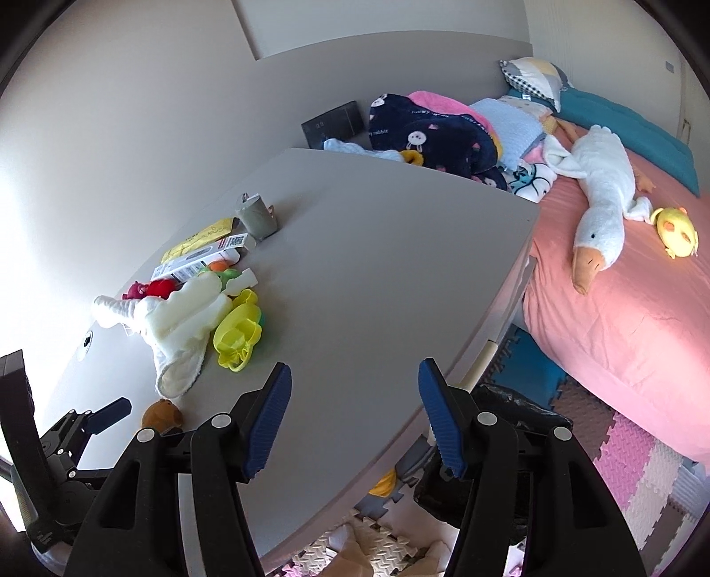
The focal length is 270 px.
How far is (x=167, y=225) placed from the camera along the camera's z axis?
1.323 ft

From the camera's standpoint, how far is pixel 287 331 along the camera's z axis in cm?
22.5

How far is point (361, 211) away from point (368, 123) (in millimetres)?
468

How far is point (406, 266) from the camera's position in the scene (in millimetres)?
236

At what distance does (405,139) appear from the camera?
0.492 metres

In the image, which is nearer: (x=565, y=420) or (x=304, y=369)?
(x=304, y=369)

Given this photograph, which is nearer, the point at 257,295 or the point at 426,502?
the point at 257,295

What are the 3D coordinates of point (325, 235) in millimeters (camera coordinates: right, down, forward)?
(-31, -68, 288)

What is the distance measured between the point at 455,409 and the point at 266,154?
56.2 centimetres

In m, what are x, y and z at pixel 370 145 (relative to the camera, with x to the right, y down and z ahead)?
(0.042, -0.405, 0.642)

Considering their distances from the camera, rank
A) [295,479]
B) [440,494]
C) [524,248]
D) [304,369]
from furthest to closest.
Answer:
[440,494] → [524,248] → [304,369] → [295,479]

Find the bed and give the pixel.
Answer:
(621, 311)

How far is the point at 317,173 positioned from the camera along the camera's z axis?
0.391 m

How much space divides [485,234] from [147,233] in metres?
0.524

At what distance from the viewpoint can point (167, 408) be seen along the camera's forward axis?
181mm

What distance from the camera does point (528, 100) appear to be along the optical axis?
102.4cm

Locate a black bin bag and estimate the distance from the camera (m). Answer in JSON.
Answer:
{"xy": [519, 417], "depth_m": 0.624}

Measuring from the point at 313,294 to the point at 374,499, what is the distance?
787 mm

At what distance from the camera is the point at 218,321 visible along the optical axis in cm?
21.7
